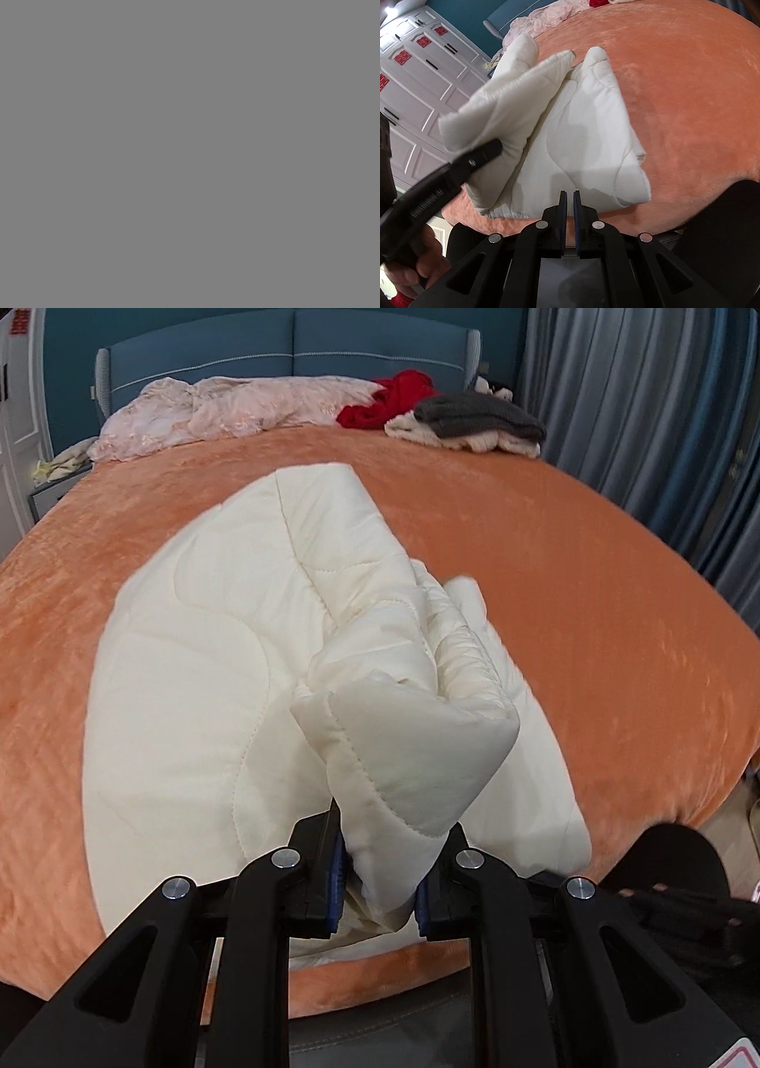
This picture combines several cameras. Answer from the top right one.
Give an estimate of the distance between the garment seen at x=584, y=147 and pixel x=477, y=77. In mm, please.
2134 mm
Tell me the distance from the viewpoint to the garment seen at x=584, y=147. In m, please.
0.147 m
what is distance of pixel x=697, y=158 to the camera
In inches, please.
5.1 in
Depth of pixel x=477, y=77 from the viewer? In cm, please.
156.5 cm
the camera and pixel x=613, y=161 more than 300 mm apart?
No
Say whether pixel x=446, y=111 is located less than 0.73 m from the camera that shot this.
No
